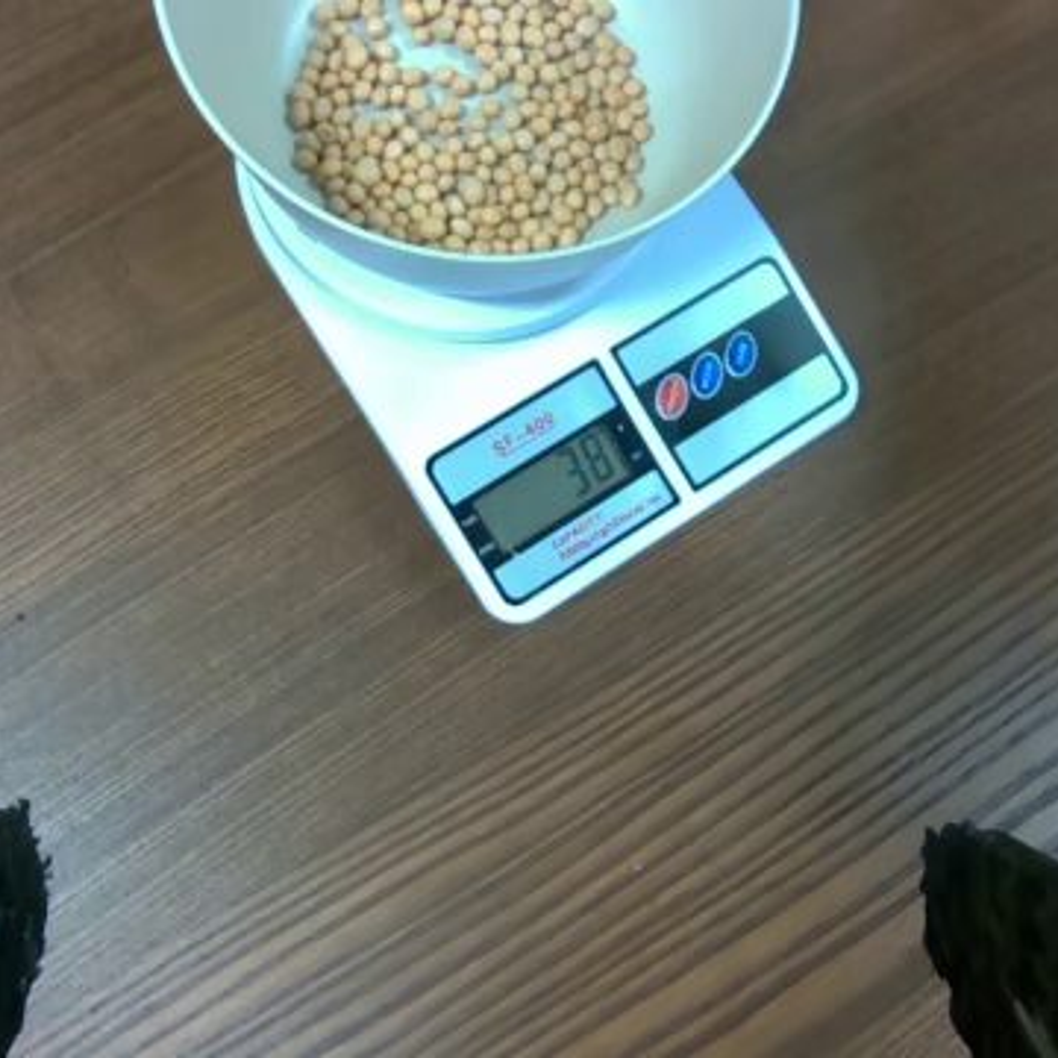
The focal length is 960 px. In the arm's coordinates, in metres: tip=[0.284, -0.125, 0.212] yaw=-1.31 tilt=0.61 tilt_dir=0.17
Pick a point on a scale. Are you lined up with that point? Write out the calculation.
Scale: pixel (580, 409)
Going straight down, the gripper lands at: (457, 733)
Error right in the picture: about 0.038 m
Error up in the picture: about 0.106 m
Picture right, in the arm's axes = (cos(yaw), sin(yaw)) = (cos(-1.31), sin(-1.31)) = (0.258, -0.966)
Picture up, in the arm's axes = (-sin(yaw), cos(yaw)) = (0.966, 0.258)
Move = error right * picture right + error up * picture up = 0.038 * (0.258, -0.966) + 0.106 * (0.966, 0.258) = (0.112, -0.009) m
New position = tip + move = (0.284, -0.125) + (0.112, -0.009) = (0.396, -0.134) m
Distance to move = sqrt(0.112^2 + (-0.009)^2) = 0.112 m
Lined up (within 0.02 m)? 0.112 >= 0.02, so no
